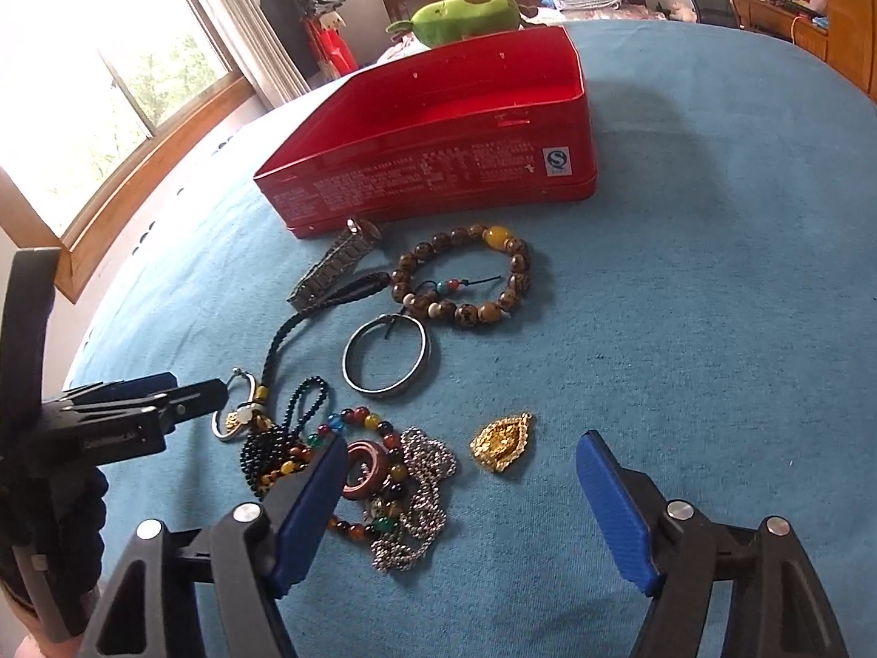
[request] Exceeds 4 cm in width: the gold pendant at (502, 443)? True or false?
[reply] False
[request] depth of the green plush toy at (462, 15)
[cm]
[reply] Approx. 42.8 cm
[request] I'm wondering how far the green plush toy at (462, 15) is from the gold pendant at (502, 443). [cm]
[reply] Approx. 61.9 cm
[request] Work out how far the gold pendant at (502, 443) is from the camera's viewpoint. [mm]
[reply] Approx. 147 mm
